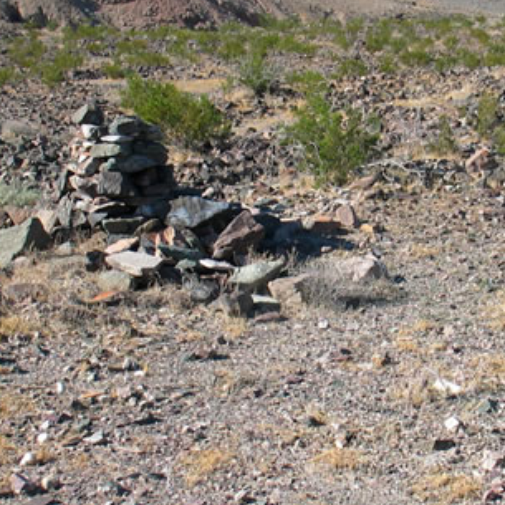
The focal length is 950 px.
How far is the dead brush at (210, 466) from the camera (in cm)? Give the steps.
Edge pixels: (183, 478), (229, 450)
Actual size across the view ≈ 29.7 cm
Size in pixels = √((229 - 183)² + (478 - 450)²) = 54 px
Distance = focal length × actual size / size in pixels = 950 × 29.7 / 54 = 522.5 cm
